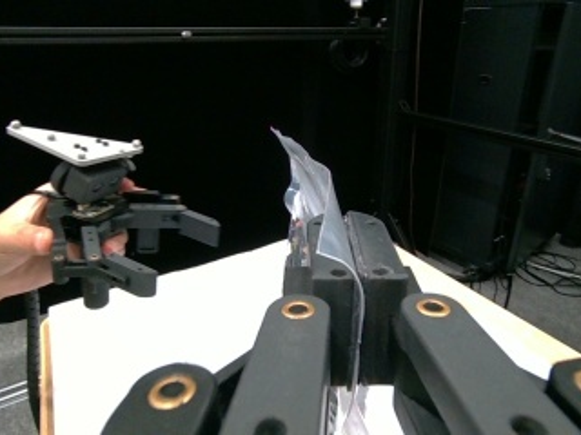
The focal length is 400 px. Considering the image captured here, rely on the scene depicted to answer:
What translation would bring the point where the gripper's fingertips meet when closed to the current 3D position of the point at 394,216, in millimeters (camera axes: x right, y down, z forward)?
(453, -11, 1630)

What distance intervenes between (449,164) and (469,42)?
0.501 m

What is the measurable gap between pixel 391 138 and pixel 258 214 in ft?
2.009

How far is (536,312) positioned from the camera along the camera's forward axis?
62.76 inches

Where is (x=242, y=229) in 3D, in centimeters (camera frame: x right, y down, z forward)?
(-17.7, 4.4, 149.0)

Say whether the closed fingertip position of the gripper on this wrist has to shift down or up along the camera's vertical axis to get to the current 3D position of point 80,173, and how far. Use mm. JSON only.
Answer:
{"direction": "up", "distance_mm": 42}

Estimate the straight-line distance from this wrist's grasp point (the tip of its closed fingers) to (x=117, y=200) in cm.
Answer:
29.9

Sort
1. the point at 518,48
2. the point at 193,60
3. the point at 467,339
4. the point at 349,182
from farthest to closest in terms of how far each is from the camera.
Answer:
the point at 349,182, the point at 518,48, the point at 193,60, the point at 467,339

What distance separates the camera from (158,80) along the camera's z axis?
1.163 metres

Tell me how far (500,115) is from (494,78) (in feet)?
0.455

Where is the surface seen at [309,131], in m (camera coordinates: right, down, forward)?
(0.074, -0.328, 1.499)

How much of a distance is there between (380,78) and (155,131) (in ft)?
2.784

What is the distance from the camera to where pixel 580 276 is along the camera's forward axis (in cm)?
178.6

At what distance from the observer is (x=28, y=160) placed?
1078mm

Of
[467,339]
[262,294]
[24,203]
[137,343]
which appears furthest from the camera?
[262,294]

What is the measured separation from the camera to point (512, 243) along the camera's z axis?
1.674m

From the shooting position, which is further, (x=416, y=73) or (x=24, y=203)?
(x=416, y=73)

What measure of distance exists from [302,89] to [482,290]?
3.906 feet

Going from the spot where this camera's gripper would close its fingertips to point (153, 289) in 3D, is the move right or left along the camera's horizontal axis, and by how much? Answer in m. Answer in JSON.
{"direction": "left", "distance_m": 0.112}

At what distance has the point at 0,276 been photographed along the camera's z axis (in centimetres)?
33.4

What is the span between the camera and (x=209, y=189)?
4.479 ft

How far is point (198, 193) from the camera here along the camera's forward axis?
1.351 metres

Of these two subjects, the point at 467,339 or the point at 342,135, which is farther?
the point at 342,135

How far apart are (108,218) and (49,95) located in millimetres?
901

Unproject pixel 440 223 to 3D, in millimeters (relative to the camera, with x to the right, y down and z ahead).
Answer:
(727, 31, 1878)

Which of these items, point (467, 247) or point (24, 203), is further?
point (467, 247)

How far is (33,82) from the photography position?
3.344 ft
